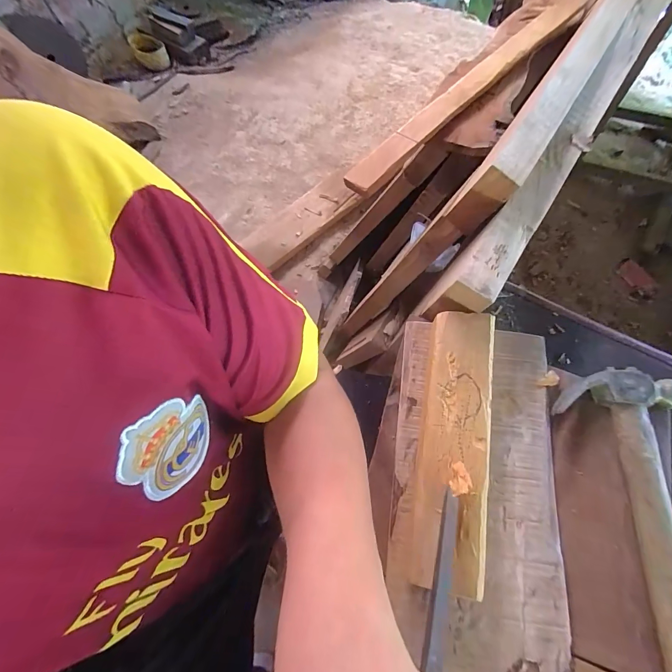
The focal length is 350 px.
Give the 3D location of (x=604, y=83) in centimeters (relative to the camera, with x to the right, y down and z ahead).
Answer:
(31.1, -29.2, 37.3)

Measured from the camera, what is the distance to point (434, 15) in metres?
1.79

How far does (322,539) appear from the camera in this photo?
190 mm

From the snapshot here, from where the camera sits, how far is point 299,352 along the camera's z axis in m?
0.27

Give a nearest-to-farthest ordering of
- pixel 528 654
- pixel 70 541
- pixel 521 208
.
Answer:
pixel 70 541 → pixel 528 654 → pixel 521 208

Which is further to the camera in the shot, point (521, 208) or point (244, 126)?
point (244, 126)

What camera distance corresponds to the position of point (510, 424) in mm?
327

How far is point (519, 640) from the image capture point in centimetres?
27.6

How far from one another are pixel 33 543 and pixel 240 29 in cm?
229.2

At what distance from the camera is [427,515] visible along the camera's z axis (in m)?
0.28

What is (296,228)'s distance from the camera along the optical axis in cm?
123.1

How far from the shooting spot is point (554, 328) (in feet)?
1.27

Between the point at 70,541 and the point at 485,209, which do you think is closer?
the point at 70,541

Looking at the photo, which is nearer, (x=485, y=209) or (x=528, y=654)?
(x=528, y=654)

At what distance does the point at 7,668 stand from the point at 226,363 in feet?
0.58

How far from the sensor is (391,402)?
35.4 centimetres

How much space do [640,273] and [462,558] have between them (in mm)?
1319

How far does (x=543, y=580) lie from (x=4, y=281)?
38.5 centimetres

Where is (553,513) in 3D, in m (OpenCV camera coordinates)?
(0.184, 0.148, 0.301)

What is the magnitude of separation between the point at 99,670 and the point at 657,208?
5.890 feet

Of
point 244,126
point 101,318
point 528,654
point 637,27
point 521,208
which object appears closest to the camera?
point 101,318

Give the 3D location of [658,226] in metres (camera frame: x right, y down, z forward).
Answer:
(1.131, -0.386, 1.162)

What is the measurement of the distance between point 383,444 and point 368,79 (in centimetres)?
186.3
